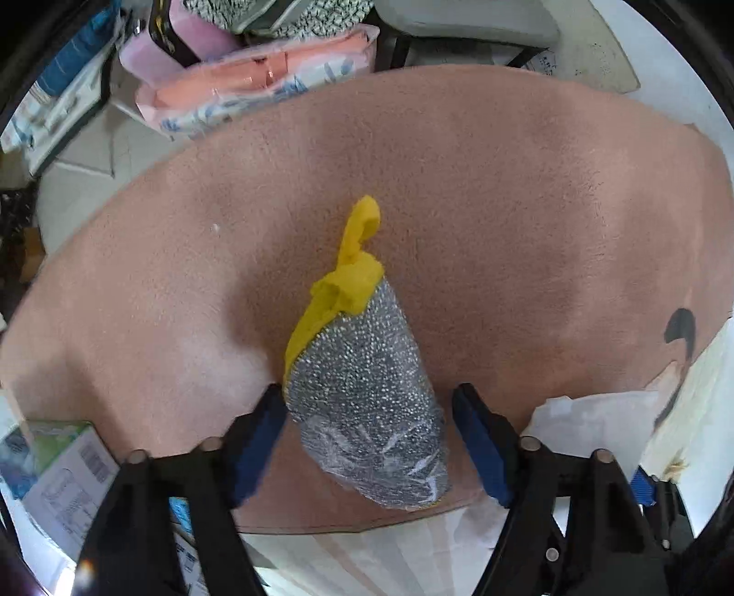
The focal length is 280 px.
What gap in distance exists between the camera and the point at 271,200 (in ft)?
0.281

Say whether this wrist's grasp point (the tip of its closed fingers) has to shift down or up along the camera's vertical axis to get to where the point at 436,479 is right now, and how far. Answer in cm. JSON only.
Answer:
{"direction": "down", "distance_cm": 2.7}

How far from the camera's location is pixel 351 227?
3.28 inches

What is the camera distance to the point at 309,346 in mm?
75

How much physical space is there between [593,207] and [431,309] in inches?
3.60

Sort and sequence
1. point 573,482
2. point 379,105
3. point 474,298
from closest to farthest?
point 573,482 → point 379,105 → point 474,298

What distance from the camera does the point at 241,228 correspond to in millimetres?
88

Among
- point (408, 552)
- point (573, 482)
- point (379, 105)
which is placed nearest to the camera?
point (573, 482)

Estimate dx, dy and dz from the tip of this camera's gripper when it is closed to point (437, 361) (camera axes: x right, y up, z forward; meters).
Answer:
(0.027, 0.016, -0.026)

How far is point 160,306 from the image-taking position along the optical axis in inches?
3.68

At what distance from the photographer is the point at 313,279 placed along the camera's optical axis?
0.094 metres

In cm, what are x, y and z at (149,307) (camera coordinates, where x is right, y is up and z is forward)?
(-9.3, 0.2, 9.3)

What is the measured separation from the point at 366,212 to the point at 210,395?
98mm

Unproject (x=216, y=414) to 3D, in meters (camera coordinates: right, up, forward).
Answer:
(-0.069, -0.046, 0.108)

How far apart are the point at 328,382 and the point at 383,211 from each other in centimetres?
5.7

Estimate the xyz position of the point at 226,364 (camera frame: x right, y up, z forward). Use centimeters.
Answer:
(-5.7, -2.1, 10.2)

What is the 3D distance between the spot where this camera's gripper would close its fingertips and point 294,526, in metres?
0.110

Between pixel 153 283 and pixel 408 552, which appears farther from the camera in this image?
pixel 408 552

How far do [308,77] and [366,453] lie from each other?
5.10 inches

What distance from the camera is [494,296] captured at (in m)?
0.099

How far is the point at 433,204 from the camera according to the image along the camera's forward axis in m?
0.089

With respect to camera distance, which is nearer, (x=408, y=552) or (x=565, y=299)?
(x=565, y=299)

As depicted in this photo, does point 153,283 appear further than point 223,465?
Yes

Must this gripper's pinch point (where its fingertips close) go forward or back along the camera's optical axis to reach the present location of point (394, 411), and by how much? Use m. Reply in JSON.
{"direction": "back", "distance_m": 0.052}

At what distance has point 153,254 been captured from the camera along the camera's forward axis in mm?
87

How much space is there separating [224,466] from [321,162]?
99mm

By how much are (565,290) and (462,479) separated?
0.358ft
